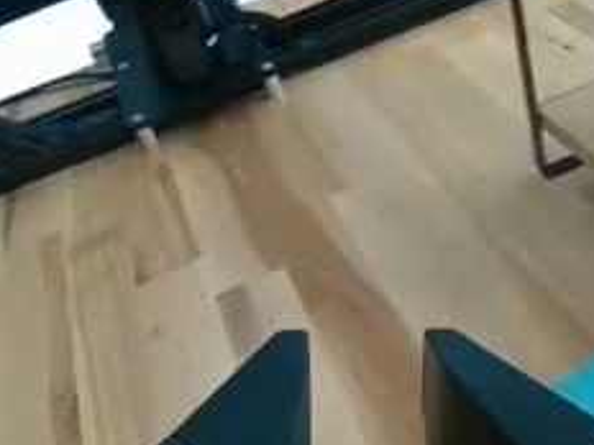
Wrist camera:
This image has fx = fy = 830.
Input: In this picture, how far from the camera is pixel [474, 369]? Use a full sentence.
Output: The camera sees pixel [474, 369] at a depth of 3.6 inches.
Input: Am I right that pixel [316, 88] is closer to the camera than pixel [167, 269], or not? (yes/no)
Output: No.
Input: Which one is closer to the lens, pixel [503, 336] or pixel [167, 251], in this image? Use a full sentence.
Output: In the comparison between pixel [503, 336] and pixel [167, 251], the closer to the camera is pixel [503, 336].
Input: From the camera, how far is pixel [380, 239]? Use a full sentence.
Output: The depth of pixel [380, 239] is 19.3 inches.
Input: How far does the camera sit from pixel [375, 320]? Use a full sentence.
Output: Measured from the camera, pixel [375, 320] is 17.3 inches away.
Input: How long would a straight line from pixel [316, 88] to pixel [380, 239] be? Use a full sentence.
Output: Pixel [316, 88] and pixel [380, 239] sit about 8.2 inches from each other.
